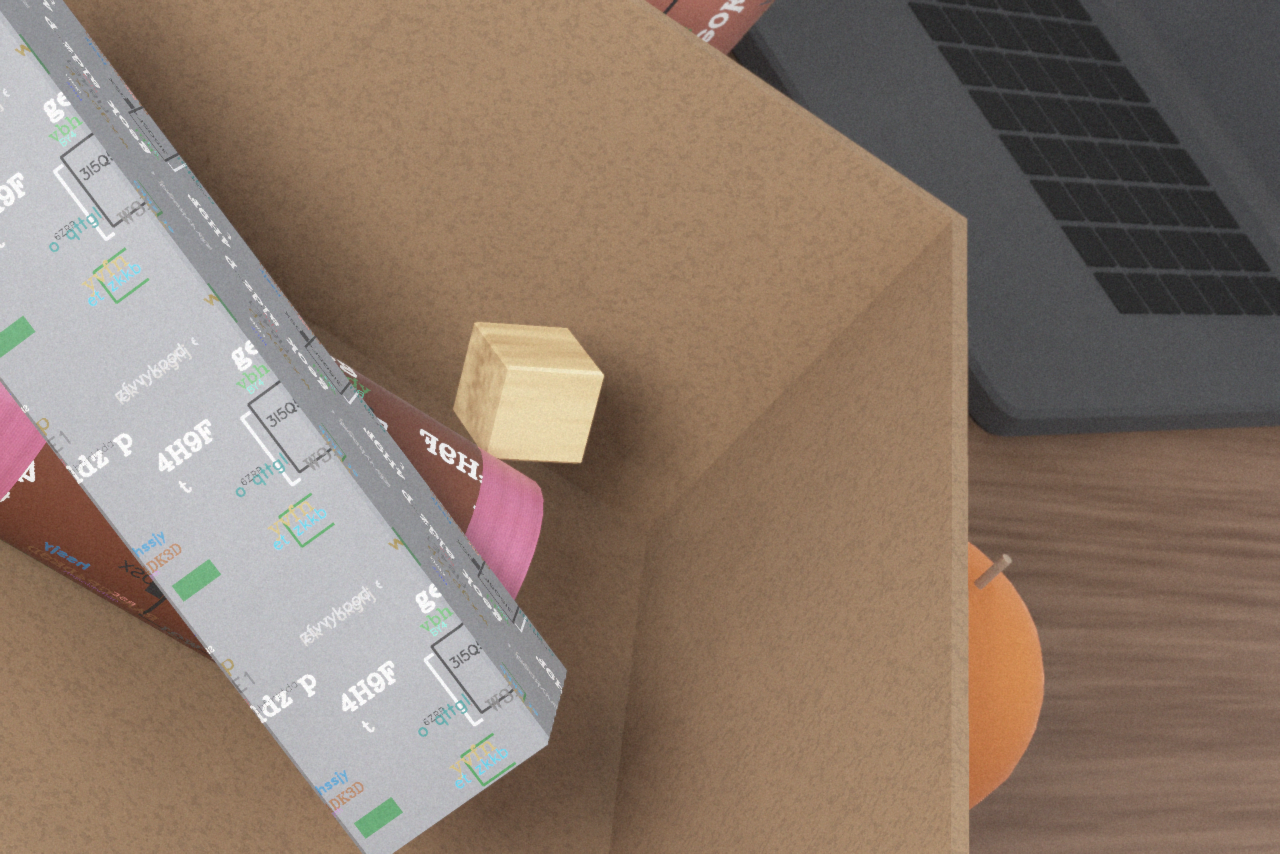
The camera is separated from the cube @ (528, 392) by 0.688 m.
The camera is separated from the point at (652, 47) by 0.727 m.
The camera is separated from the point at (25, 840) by 0.619 m.
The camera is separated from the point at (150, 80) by 0.742 m.
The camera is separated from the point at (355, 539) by 0.580 m.
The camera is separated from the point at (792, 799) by 0.656 m.
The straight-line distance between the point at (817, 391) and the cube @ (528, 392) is 0.098 m.
